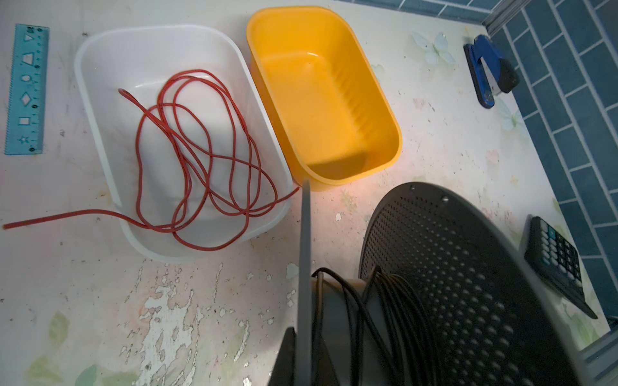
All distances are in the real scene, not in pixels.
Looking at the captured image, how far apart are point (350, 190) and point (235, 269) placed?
7.78 inches

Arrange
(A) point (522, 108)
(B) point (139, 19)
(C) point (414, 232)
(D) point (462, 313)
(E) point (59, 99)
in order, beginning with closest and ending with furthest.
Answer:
(D) point (462, 313)
(C) point (414, 232)
(E) point (59, 99)
(B) point (139, 19)
(A) point (522, 108)

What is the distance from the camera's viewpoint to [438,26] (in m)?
0.50

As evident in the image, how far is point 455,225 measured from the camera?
0.09m

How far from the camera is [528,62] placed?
551 millimetres

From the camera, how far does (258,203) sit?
28.1 cm

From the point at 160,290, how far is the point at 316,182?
0.693ft

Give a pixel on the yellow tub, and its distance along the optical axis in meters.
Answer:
(321, 100), 0.358 meters

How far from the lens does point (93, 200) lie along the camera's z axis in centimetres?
24.4

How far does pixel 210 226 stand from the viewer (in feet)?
0.87

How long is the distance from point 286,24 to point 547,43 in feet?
2.13

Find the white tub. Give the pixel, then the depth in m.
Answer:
(84, 66), 0.215 m

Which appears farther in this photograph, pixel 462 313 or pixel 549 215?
pixel 549 215

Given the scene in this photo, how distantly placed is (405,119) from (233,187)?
338 mm

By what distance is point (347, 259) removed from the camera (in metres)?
0.31

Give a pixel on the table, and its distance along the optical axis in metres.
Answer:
[435, 150], 0.410 metres

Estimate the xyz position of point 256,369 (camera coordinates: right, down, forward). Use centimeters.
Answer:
(-5.1, 17.1, 25.0)

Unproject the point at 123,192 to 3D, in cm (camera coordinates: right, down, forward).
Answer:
(-16.8, -1.7, 20.6)

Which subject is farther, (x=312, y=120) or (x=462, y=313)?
(x=312, y=120)

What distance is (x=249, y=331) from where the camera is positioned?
0.26 m
